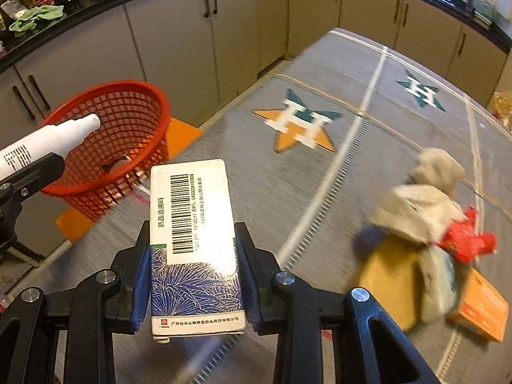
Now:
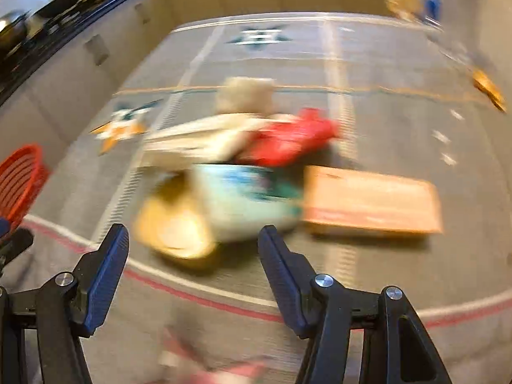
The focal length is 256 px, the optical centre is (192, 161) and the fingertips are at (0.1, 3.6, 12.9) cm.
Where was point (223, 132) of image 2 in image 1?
[435, 209]
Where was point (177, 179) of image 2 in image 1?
[400, 244]
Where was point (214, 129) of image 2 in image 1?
[431, 203]
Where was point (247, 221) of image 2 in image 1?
[444, 307]
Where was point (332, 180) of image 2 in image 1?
[477, 283]
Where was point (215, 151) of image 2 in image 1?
[440, 232]
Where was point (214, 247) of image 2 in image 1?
[412, 321]
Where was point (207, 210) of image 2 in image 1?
[432, 292]
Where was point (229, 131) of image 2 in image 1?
[439, 211]
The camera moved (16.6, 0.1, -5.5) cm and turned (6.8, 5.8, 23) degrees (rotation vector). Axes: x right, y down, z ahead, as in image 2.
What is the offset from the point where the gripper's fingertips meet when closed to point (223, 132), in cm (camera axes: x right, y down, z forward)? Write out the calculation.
Same point in image 1: (435, 209)
Lens distortion: too large to triangulate
Depth ≈ 20.3 cm
Right of the camera = (x − centre x) × depth / focal length = (223 − 192) × 20.3 / 256 = 2.5 cm
Down from the camera = (y − centre y) × depth / focal length = (132 − 161) × 20.3 / 256 = -2.3 cm
From the fingertips = (right, down, depth) − fingertips = (2.5, -2.3, 20.3) − (0.1, 3.6, 12.9) = (2.4, -5.9, 7.4) cm
Between the fingers? no
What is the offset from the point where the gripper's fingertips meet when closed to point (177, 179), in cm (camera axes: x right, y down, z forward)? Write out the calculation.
Same point in image 1: (400, 244)
Lens distortion: too large to triangulate
Depth ≈ 20.0 cm
Right of the camera = (x − centre x) × depth / focal length = (177 − 192) × 20.0 / 256 = -1.2 cm
Down from the camera = (y − centre y) × depth / focal length = (179 − 161) × 20.0 / 256 = 1.4 cm
From the fingertips = (right, down, depth) − fingertips = (-1.2, 1.4, 20.0) − (0.1, 3.6, 12.9) = (-1.3, -2.2, 7.1) cm
Between the fingers? no
